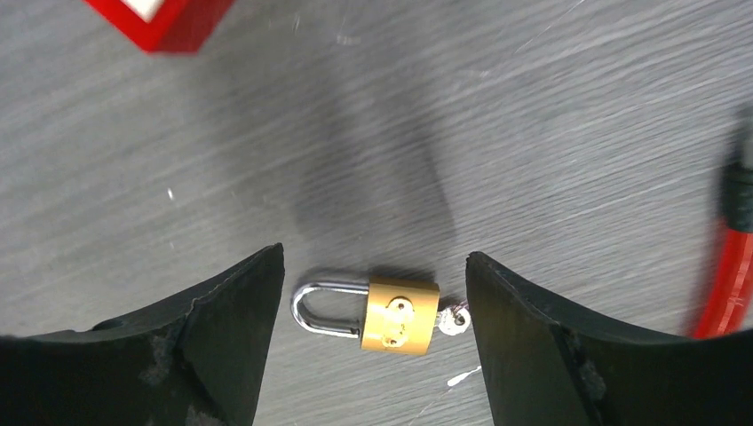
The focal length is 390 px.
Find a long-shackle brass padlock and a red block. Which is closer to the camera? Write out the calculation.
Long-shackle brass padlock: at (396, 327), depth ~ 17.0 cm
Red block: at (168, 26), depth ~ 10.9 cm
Compare the depths: 10.9 < 17.0
Closer: red block
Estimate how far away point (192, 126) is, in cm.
15.0
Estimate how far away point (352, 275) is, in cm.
17.6
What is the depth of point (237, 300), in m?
0.104
